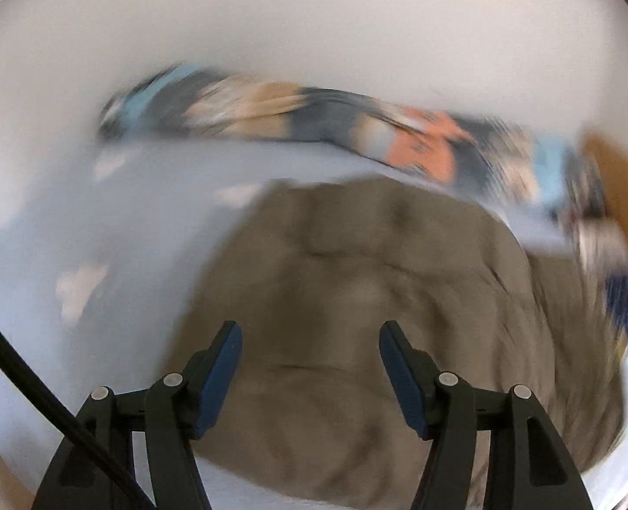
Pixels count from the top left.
<question>The surface at (275, 54) — depth (centimeters)?</question>
<answer>86.3 cm</answer>
<question>From where this photo was taken, how far away is the surface at (203, 393) (centimeters)?</question>
<answer>6.8 cm</answer>
<question>Checking: how far is the surface at (206, 62) from my camera right now (centimeters)?</question>
<answer>89.2 cm</answer>
<question>The surface at (426, 205): less than 10 cm from camera? Answer yes or no.</question>
<answer>No</answer>
<question>Is the surface at (454, 207) out past 30 cm from the camera? Answer yes or no.</question>
<answer>No</answer>
<question>Estimate how far from the lens the surface at (266, 228) is. Report lengths in centimeters.</question>
<answer>23.9 cm</answer>
<question>In this image, is the surface at (265, 257) over 30 cm away from the camera? Answer yes or no.</question>
<answer>No</answer>
<question>How far would I have to move to get from the surface at (266, 228) to the surface at (203, 393) in a straight line (centimeters)?</question>
<answer>18.4 cm</answer>
